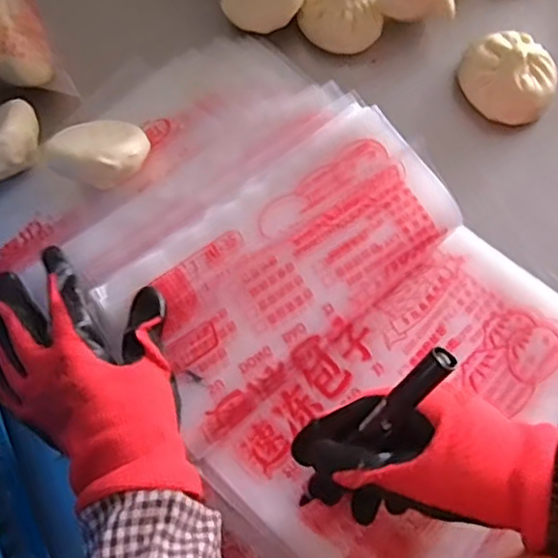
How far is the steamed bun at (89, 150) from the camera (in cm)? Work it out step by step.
Edge pixels: (40, 152), (150, 152)
Actual size ≈ 8.6 cm
Apparent size = 150 - 40 = 110 px
Focal length ≈ 640 px
Depth = focal length × actual size / apparent size = 640 × 8.6 / 110 = 50.0 cm
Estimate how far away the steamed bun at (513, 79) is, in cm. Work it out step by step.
Edge pixels: (456, 78), (557, 78)
Actual size ≈ 8.3 cm
Apparent size = 557 - 456 = 101 px
Depth = focal length × actual size / apparent size = 640 × 8.3 / 101 = 52.6 cm
